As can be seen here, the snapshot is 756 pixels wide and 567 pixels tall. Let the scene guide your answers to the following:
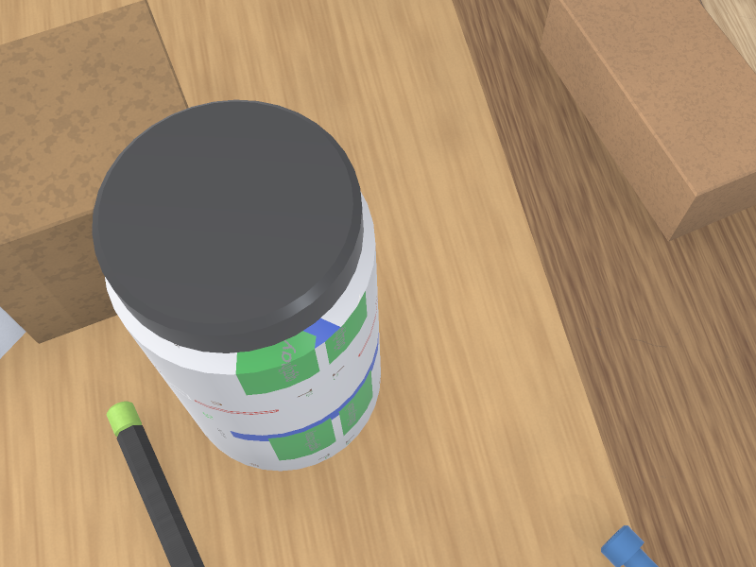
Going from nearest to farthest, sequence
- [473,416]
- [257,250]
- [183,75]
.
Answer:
[257,250] < [473,416] < [183,75]

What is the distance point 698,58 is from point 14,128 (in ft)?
0.811

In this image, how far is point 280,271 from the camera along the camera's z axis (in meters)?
0.194

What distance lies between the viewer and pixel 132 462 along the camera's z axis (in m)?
0.295

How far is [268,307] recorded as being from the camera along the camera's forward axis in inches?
7.50

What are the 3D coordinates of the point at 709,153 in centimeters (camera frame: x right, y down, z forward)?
(11.9, -4.7, 31.4)

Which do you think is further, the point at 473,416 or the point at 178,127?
the point at 473,416

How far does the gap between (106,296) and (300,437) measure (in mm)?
98

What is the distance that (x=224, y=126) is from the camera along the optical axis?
0.211m

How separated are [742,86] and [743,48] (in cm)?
103.0

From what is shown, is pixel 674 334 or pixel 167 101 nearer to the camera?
pixel 167 101

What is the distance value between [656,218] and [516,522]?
13.1 cm

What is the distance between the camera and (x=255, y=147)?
20.8 cm

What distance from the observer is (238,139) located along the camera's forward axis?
209mm

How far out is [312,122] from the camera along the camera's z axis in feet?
0.697

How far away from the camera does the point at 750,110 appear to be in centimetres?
32.1

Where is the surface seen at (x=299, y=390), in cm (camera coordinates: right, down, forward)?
(-2.1, 2.8, 22.6)
